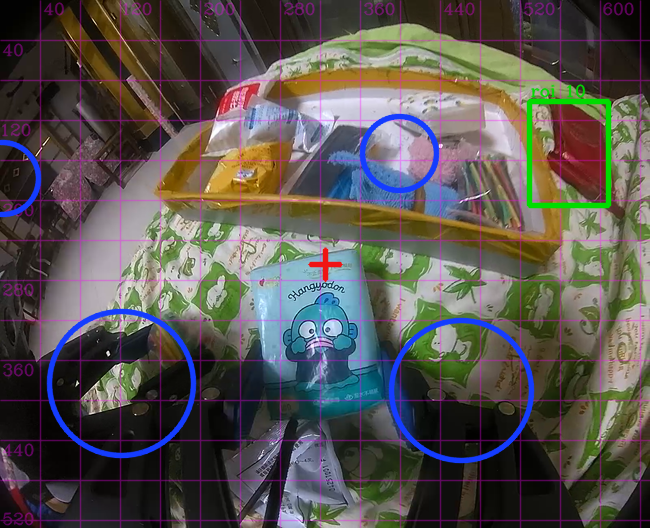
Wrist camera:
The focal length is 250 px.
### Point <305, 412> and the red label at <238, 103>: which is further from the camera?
The red label at <238, 103> sits farther back.

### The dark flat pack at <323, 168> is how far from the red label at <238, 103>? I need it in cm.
It comes to 14.8 cm.

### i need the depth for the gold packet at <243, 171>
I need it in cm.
Estimated at 17.0 cm.

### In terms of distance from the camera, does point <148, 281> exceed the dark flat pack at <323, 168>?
yes

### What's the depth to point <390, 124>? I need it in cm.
Somewhere near 18.8 cm.

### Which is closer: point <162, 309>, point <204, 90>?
Going with point <162, 309>.

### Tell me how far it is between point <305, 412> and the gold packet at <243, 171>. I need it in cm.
Around 16.6 cm.

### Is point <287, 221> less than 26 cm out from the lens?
yes

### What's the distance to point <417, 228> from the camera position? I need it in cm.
Maybe 10.8 cm.

